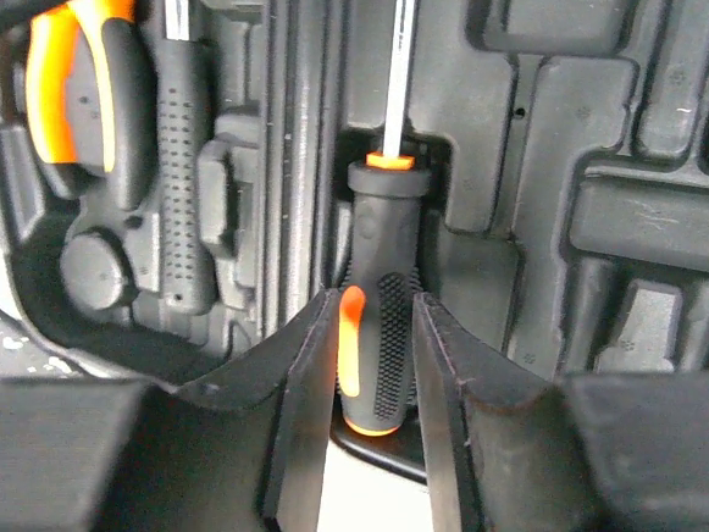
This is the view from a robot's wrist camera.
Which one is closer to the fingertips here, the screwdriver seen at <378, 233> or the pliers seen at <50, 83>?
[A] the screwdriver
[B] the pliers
[A]
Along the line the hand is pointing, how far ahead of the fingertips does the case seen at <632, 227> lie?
0.8 cm.
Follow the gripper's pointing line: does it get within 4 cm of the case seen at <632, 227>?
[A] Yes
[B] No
[B]
